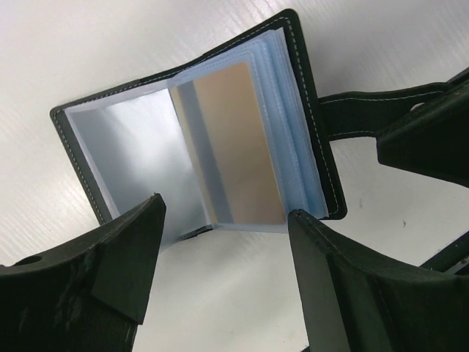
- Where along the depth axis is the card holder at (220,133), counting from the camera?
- The depth is 0.154 m.
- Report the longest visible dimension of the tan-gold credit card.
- 0.083 m, roughly.
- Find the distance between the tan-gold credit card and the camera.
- It's 0.150 m away.
